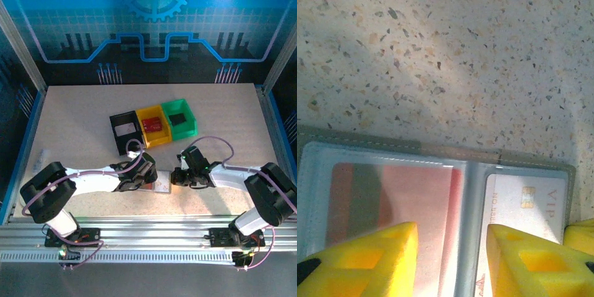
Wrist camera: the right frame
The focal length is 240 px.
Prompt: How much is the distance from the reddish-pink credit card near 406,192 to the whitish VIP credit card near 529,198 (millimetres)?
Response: About 68 millimetres.

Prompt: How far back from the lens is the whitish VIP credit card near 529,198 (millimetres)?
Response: About 130 millimetres.

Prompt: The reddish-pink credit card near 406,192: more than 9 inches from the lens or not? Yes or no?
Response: No.

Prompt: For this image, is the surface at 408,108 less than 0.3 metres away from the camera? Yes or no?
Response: Yes.

